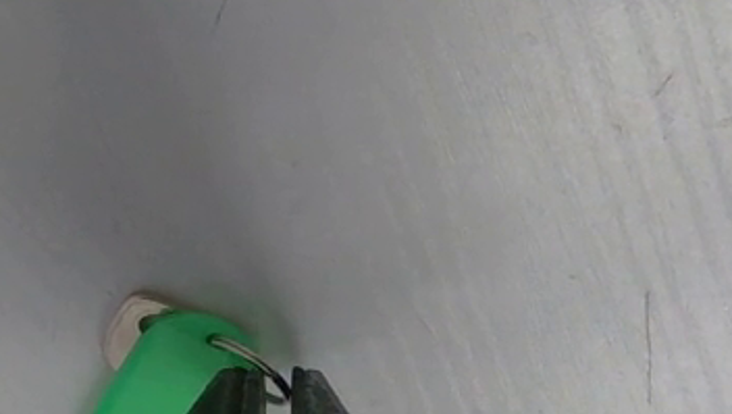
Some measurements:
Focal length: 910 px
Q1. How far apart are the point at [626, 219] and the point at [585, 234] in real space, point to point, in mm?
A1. 6 mm

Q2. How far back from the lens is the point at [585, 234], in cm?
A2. 14.0 cm

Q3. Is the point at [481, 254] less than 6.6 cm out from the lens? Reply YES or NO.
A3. NO

